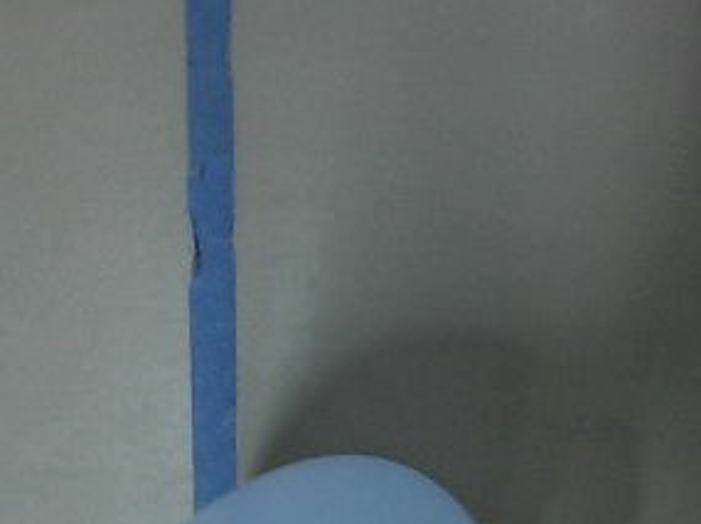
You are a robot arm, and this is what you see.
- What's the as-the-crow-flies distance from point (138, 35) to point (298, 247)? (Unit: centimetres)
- 5.5 centimetres.
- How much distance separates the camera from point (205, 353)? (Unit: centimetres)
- 25.1 centimetres.
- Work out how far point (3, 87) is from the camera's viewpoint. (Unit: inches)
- 10.0 inches.
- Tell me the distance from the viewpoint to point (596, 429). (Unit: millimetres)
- 241 millimetres.
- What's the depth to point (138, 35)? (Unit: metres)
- 0.249 metres.
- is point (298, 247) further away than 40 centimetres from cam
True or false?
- False.
